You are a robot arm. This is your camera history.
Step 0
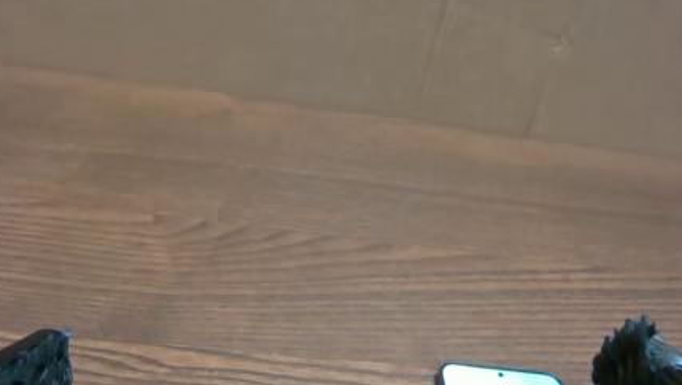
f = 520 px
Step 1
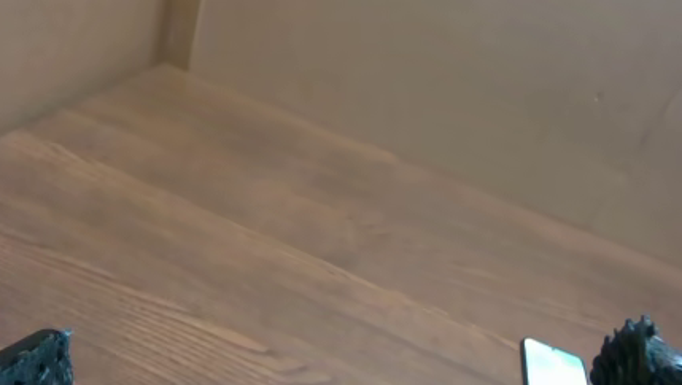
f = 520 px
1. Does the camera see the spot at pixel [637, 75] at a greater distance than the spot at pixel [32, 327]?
yes
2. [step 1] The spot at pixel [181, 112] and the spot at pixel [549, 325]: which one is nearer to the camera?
Measured from the camera, the closer of the spot at pixel [181, 112] and the spot at pixel [549, 325] is the spot at pixel [549, 325].
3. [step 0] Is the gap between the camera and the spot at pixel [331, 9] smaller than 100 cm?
yes
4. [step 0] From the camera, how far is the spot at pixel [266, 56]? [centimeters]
The distance from the camera to the spot at pixel [266, 56] is 58.6 cm.
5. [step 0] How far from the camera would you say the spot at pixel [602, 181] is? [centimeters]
The spot at pixel [602, 181] is at a depth of 57.9 cm.
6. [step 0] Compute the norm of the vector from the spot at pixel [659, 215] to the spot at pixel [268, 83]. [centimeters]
The actual distance between the spot at pixel [659, 215] and the spot at pixel [268, 83] is close to 44.2 cm.
